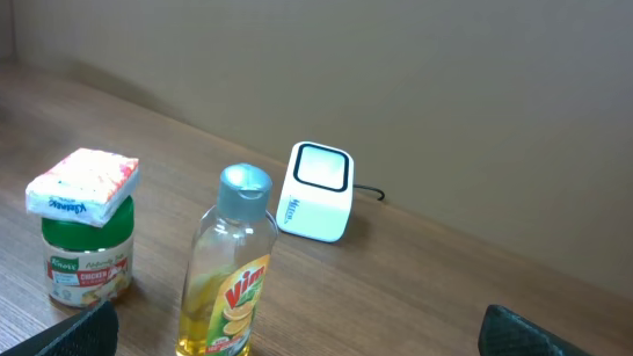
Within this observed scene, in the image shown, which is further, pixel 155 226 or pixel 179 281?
pixel 155 226

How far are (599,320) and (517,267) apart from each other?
109mm

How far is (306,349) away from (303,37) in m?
0.473

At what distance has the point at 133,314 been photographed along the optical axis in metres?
0.305

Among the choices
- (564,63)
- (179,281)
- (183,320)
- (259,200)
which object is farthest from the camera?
(564,63)

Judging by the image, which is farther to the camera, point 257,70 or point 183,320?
point 257,70

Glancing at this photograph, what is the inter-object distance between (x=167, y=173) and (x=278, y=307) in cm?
29.0

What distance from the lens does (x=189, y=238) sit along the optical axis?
0.418 m

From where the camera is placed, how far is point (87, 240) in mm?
268

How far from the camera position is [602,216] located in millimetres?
536

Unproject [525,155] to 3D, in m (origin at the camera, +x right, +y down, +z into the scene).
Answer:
(0.297, -0.031, 0.547)

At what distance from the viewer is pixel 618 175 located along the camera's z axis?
51.4cm

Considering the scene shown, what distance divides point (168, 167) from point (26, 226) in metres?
0.217

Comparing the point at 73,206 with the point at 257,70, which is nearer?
the point at 73,206

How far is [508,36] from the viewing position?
1.676ft

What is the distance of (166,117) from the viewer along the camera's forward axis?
74.6 cm

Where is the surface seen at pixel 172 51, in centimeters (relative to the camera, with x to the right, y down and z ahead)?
(-27.7, -24.2, 71.0)

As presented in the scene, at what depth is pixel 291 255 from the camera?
1.443ft

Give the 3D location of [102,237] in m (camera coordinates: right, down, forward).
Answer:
(-0.161, 0.045, 0.274)

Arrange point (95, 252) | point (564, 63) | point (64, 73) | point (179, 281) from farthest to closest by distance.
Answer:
point (64, 73), point (564, 63), point (179, 281), point (95, 252)

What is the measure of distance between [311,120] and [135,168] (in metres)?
0.384

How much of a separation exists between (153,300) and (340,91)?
42.5 cm

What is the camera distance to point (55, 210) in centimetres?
25.4
